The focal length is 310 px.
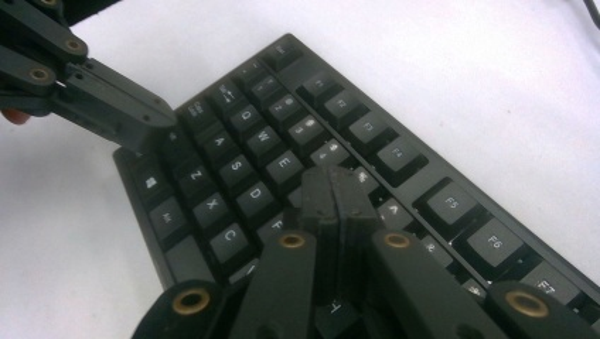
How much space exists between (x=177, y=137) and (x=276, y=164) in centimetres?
6.1

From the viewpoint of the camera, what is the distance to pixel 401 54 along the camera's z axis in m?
0.187

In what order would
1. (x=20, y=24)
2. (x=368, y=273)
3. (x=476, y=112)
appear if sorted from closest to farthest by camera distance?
(x=368, y=273) < (x=20, y=24) < (x=476, y=112)

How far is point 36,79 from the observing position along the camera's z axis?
0.374 ft

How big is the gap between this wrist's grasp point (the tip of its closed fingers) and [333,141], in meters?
0.034

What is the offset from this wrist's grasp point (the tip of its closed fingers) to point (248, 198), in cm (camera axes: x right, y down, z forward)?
(-3.1, 0.6, 2.4)

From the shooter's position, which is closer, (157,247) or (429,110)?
(157,247)

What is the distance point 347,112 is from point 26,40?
13.7cm

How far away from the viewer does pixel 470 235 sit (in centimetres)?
10.9

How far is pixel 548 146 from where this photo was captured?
14.1 centimetres

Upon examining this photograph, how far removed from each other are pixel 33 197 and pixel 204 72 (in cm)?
13.2

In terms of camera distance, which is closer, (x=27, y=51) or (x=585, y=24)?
(x=27, y=51)

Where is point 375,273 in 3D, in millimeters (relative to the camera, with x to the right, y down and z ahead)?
(16, 22, 65)

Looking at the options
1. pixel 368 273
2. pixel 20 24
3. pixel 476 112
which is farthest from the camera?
pixel 476 112

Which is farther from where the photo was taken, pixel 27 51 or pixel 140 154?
pixel 140 154

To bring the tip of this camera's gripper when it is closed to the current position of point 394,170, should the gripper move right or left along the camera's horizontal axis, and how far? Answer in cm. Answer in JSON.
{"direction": "right", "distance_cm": 3.0}

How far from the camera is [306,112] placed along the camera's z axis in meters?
0.153

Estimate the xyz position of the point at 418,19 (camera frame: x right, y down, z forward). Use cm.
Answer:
(7.7, -9.8, 19.8)

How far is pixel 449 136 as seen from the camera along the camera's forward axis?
15.4cm

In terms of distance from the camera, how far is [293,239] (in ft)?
0.223

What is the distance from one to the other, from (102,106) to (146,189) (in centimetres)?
4.4

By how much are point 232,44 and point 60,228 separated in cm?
15.9

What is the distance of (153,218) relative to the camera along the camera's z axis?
14.5cm

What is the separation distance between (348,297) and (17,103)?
0.137 metres

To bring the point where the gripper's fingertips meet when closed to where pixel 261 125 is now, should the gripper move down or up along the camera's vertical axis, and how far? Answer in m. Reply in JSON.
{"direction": "up", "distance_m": 0.029}

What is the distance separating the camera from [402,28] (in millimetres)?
197

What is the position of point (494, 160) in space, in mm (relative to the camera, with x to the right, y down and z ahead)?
(92, -4, 144)
